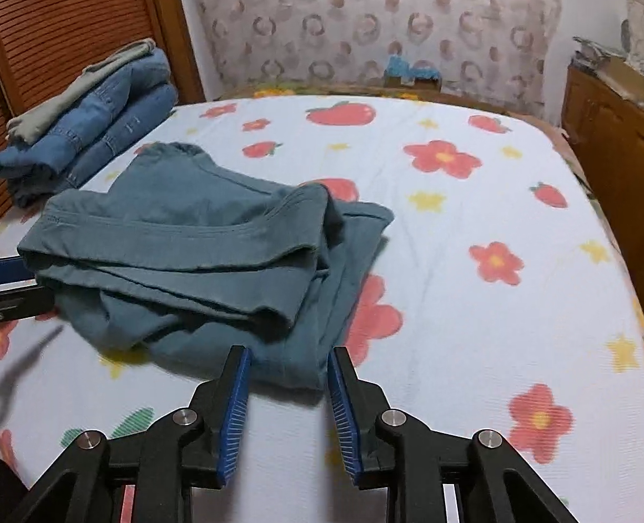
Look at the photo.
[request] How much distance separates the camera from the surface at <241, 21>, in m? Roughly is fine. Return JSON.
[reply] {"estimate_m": 1.69}
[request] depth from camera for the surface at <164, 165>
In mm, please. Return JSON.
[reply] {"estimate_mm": 241}
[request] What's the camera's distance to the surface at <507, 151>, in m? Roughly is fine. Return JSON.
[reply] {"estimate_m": 0.27}
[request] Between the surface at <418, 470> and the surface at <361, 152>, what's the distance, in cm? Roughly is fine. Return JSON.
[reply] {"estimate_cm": 25}
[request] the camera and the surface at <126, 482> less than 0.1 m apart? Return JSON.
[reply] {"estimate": true}
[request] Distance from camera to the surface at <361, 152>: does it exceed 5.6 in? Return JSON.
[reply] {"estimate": true}
